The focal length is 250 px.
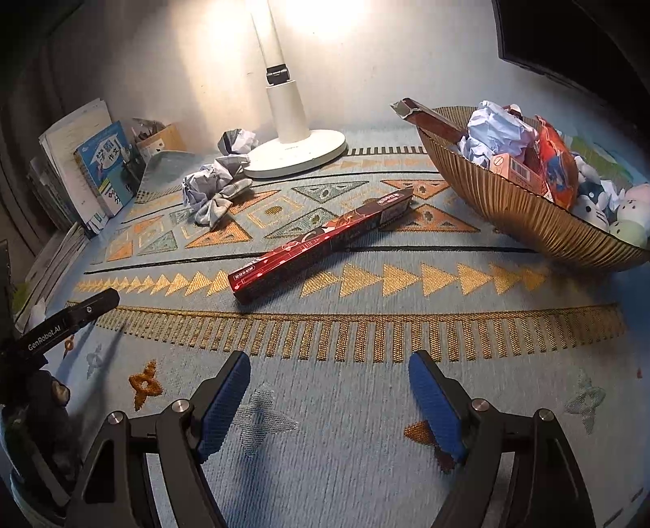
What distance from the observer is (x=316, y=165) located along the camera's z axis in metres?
0.29

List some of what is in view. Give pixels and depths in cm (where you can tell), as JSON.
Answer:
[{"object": "paper", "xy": [202, 182], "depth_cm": 25.4}, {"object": "gold ribbed bowl", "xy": [519, 211], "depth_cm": 10.7}, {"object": "bow", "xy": [219, 202], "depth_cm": 24.5}, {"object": "dark monitor", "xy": [569, 36]}, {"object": "long red box", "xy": [325, 247], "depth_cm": 18.1}, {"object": "white desk lamp", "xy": [293, 142], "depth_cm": 34.3}]

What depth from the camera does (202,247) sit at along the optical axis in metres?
0.23

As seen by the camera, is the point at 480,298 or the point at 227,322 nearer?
the point at 480,298

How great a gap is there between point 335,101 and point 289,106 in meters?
0.10

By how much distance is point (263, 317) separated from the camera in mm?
165

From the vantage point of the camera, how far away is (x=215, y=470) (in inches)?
4.05

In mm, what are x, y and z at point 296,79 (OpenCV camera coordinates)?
(-55, -361, 321)

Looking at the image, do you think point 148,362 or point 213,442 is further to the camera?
point 148,362

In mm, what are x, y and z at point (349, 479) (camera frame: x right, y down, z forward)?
(10, 92, 94)

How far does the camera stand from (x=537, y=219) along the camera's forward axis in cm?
9.9

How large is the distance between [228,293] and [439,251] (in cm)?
16.4

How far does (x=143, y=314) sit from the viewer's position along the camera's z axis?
7.47 inches

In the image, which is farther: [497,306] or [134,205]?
[134,205]

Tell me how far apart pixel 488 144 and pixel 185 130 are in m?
0.56

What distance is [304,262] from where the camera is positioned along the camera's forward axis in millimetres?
178

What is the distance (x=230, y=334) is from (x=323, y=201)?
0.516 ft

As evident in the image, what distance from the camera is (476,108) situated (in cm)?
20.9
